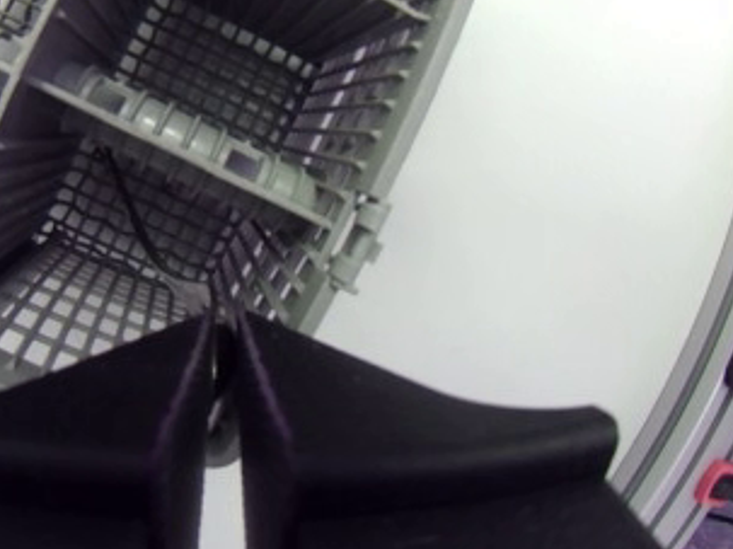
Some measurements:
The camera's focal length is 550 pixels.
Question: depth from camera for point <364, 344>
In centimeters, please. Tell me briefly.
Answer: Along the camera's viewing axis, point <364, 344> is 25 cm out.

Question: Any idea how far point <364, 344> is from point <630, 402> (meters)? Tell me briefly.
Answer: Measured in 3D, the distance from point <364, 344> to point <630, 402> is 0.17 m.

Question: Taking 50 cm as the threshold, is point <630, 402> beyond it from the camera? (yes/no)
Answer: No.

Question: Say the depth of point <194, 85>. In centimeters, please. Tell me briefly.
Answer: The range from the camera to point <194, 85> is 20 cm.

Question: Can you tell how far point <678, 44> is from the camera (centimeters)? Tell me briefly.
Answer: The distance from the camera to point <678, 44> is 25 cm.

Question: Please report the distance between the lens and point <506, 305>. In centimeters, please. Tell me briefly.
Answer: In this image, the depth of point <506, 305> is roughly 26 cm.

